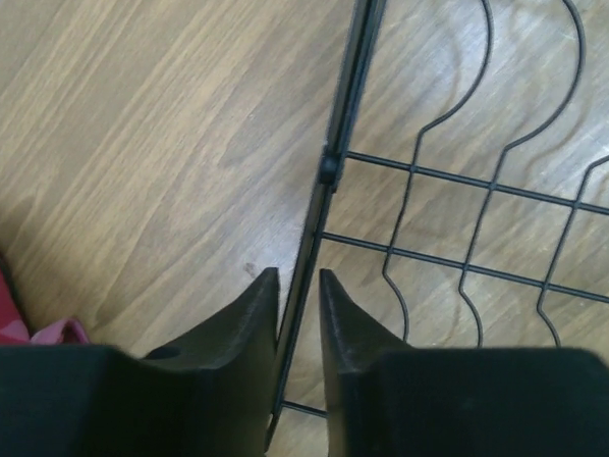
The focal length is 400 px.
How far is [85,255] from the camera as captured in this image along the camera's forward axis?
0.222m

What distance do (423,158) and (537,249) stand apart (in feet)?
0.237

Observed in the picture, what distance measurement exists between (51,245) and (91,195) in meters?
0.039

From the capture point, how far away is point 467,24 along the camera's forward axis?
176 millimetres

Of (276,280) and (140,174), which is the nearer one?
(276,280)

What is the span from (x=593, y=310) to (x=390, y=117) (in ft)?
0.459

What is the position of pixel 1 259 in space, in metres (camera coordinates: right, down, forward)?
(-0.171, 0.018, 0.228)

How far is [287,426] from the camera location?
228 mm

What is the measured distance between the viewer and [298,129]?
19.5 centimetres

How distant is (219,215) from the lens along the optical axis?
0.209 m

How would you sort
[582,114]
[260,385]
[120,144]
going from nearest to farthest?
[260,385], [582,114], [120,144]

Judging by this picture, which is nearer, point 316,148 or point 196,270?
point 316,148

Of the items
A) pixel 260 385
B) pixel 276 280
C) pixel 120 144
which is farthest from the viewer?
pixel 120 144

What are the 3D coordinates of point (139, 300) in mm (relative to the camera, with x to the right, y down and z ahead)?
(-92, 40, 224)

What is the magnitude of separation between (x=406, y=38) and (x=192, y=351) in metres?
0.167

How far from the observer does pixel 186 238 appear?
0.213 m

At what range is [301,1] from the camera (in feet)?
0.603

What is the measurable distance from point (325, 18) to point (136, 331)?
19.3cm

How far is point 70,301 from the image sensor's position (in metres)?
0.229

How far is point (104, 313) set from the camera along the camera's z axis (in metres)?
0.228

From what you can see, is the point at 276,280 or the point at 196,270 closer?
the point at 276,280

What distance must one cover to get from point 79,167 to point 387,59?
0.548 ft

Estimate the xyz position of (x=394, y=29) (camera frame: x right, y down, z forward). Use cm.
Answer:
(4.1, -9.1, 18.1)
